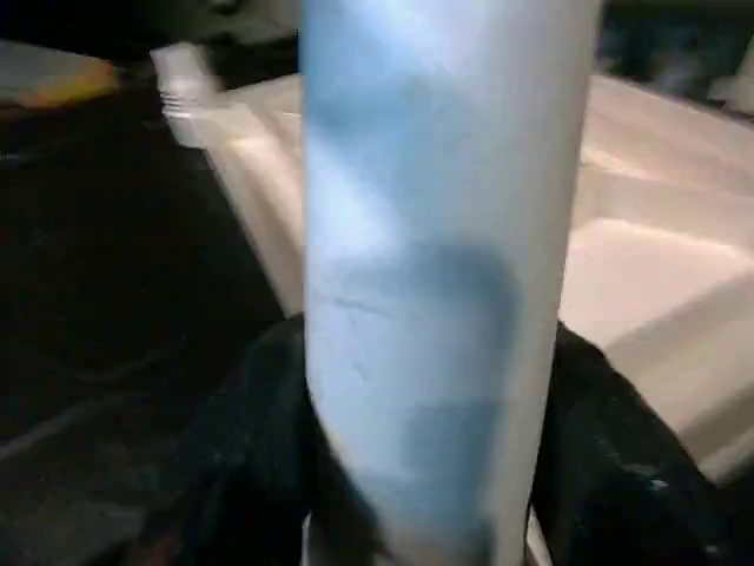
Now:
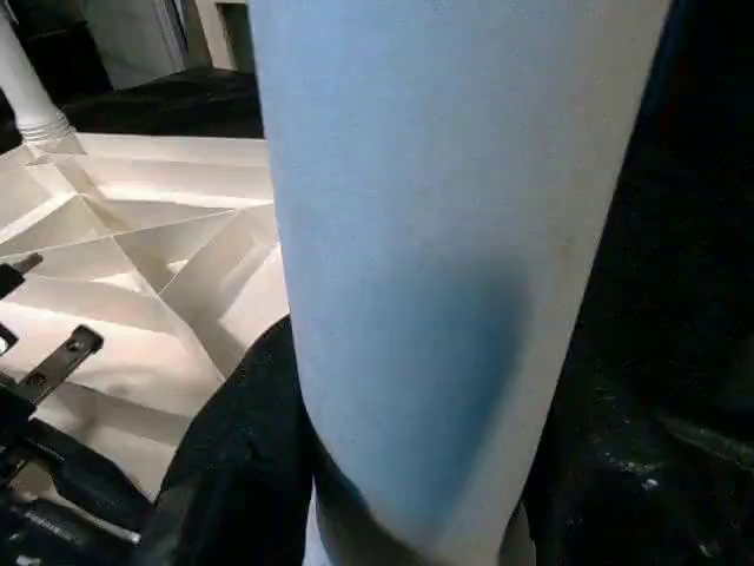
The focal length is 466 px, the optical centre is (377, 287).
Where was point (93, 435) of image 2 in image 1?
hidden
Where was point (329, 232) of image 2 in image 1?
moved
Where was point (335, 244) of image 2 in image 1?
moved
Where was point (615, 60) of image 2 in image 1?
moved
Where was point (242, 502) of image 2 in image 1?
on the gripper
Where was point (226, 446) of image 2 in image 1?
on the gripper
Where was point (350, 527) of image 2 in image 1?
on the gripper
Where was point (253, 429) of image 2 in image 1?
on the gripper
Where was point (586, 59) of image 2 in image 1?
moved
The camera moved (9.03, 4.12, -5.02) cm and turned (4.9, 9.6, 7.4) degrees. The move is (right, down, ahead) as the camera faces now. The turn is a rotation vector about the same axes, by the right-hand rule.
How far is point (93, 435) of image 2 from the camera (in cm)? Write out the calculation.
Match in image 1: hidden, so can't triangulate
Depth by eye ≈ 28.3 cm
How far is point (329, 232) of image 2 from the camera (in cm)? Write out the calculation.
Match in image 1: it moved, so can't triangulate
Depth by eye ≈ 5.3 cm
